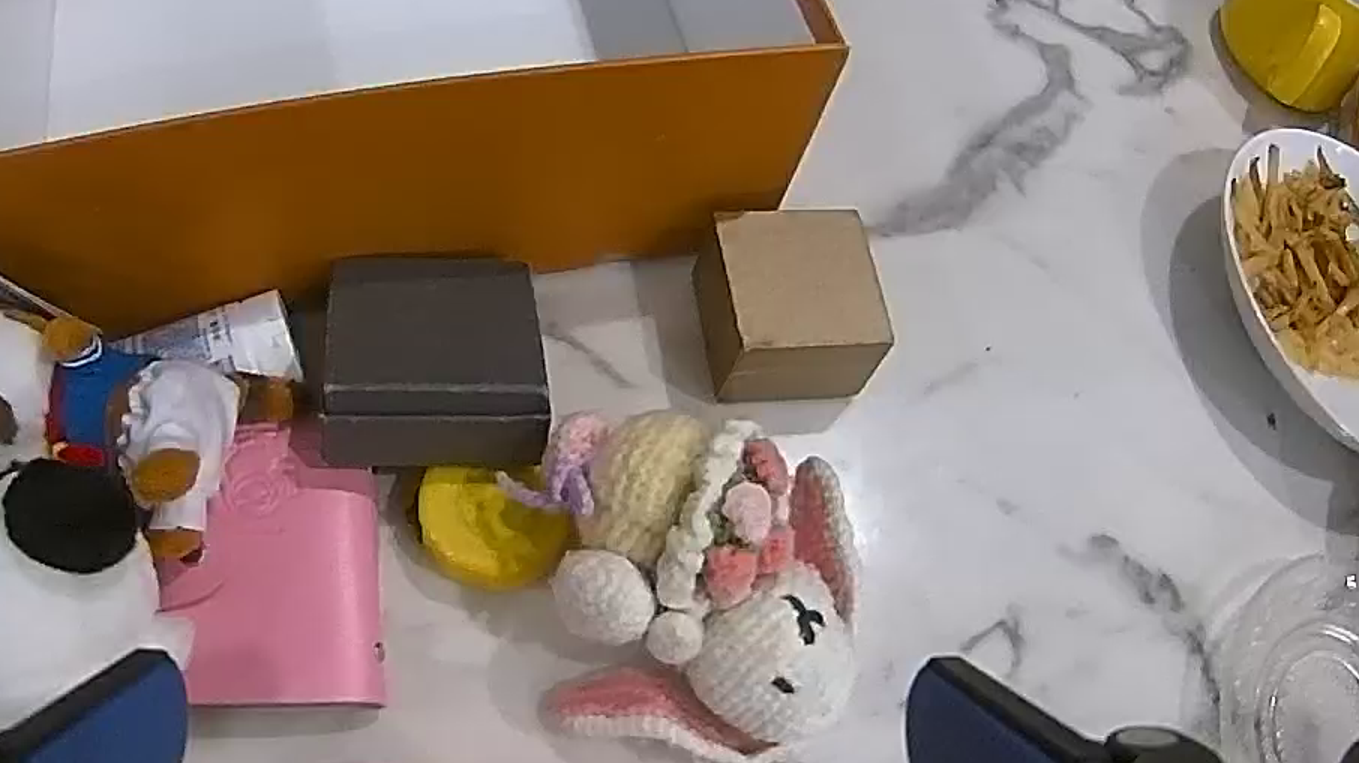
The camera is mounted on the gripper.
Any idea how wide the pink wallet located at (282, 594) is? Spell it out.
Six centimetres

Of the two, the yellow mug located at (1307, 12) and the small wooden box located at (791, 303), which is closest to the camera?
The small wooden box

The pink wallet located at (282, 594) — depth? Spell it out.
Thirty-five centimetres

At what distance from the camera does the orange-rimmed cardboard box located at (282, 12) appear? Spell it out.
Forty-six centimetres

